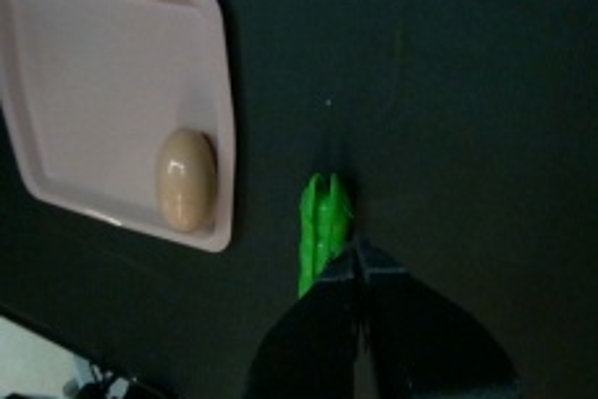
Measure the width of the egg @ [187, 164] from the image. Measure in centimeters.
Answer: 4.1 cm
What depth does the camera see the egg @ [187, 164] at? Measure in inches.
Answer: 11.8 in
